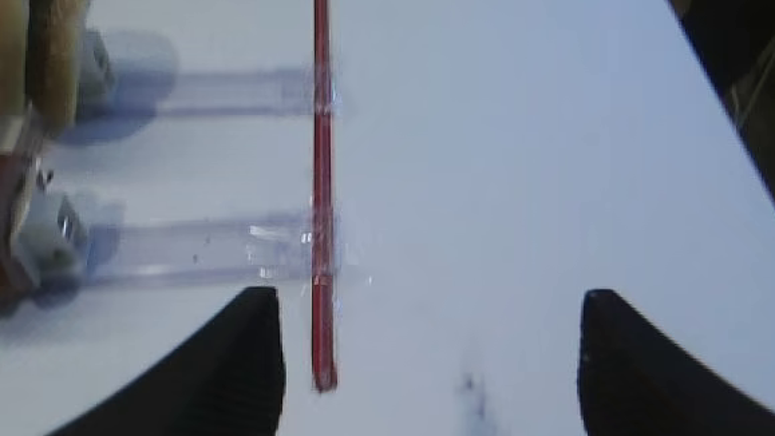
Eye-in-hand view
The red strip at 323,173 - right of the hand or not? No
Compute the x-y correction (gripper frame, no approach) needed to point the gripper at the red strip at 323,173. The gripper should go 2.4in left and 2.9in down.
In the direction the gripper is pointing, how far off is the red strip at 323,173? Roughly 9.8in ahead of the tips.
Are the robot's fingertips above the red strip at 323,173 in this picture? No.
